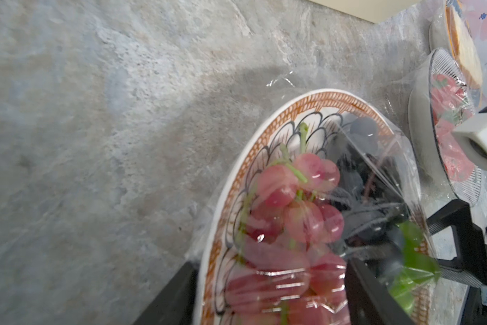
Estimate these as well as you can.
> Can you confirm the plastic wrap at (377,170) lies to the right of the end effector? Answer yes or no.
yes
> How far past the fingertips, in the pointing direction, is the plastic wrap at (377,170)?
around 7.0 centimeters
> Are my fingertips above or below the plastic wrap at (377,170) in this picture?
below
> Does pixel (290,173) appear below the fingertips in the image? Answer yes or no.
no
